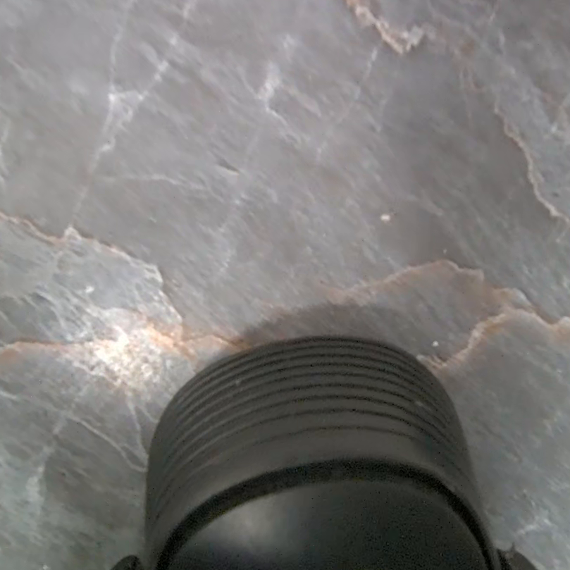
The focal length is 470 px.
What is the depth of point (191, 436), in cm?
7.7
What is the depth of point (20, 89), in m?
0.084
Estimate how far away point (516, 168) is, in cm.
9.0
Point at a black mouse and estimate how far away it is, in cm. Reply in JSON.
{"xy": [323, 561], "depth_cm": 6.6}
